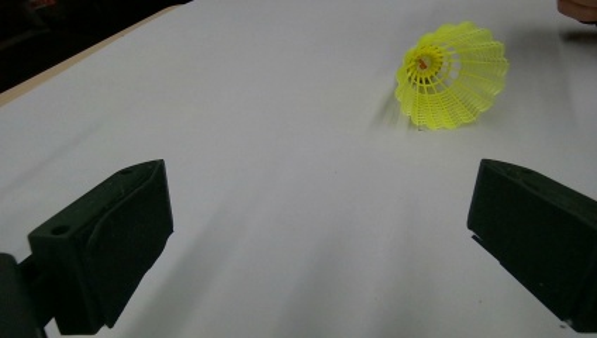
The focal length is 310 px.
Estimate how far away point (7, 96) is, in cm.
30.4
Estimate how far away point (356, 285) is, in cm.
13.7
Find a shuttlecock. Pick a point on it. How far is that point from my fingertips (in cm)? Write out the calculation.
Where the fingertips would meet: pixel (324, 189), depth ≈ 11.4 cm
Shuttlecock: pixel (451, 76), depth ≈ 21.7 cm
Forward = object depth - fingertip depth = 21.7 - 11.4 = 10.3 cm
Right of the fingertips ≈ 9.9 cm
Down from the fingertips ≈ -7.3 cm
Straight-line distance = √(forward² + right² + down²) = √(10.3² + 9.9² + (-7.3)²) = 16.0 cm
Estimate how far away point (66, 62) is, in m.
0.407
